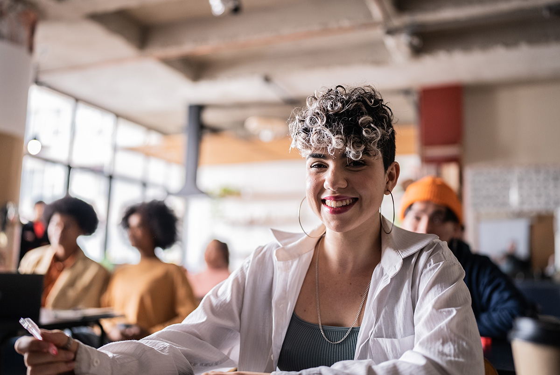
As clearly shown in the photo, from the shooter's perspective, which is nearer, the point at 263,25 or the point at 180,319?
the point at 180,319

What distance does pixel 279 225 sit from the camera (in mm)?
13148

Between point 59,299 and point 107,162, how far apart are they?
6131 millimetres

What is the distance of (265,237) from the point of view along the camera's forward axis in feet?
44.3

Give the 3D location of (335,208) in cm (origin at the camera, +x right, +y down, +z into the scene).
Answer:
(17, 7, 153)

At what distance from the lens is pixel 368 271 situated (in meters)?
1.61

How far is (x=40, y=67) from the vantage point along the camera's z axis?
7012mm

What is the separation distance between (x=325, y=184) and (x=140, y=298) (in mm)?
2271

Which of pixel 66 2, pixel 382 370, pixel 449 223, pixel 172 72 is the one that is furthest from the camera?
pixel 172 72

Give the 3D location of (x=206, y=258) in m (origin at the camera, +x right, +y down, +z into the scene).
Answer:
(-0.78, 0.76, 5.23)

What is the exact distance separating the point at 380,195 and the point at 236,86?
6601mm

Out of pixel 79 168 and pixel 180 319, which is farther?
pixel 79 168

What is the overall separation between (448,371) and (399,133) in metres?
0.80

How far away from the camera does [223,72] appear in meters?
7.55

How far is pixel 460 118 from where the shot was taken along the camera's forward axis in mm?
7395

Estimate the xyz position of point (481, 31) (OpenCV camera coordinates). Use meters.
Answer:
(2.55, -1.97, 6.21)

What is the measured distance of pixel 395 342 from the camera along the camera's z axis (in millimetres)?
1379

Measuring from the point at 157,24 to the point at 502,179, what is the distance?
17.7 feet

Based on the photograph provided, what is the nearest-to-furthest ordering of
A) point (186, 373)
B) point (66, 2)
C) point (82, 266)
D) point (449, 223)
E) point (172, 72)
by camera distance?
point (186, 373) → point (449, 223) → point (82, 266) → point (66, 2) → point (172, 72)

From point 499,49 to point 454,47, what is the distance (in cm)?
54

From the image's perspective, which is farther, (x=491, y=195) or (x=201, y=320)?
(x=491, y=195)

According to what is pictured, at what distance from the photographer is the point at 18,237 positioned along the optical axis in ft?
15.2

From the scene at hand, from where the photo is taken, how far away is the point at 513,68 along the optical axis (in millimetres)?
6750
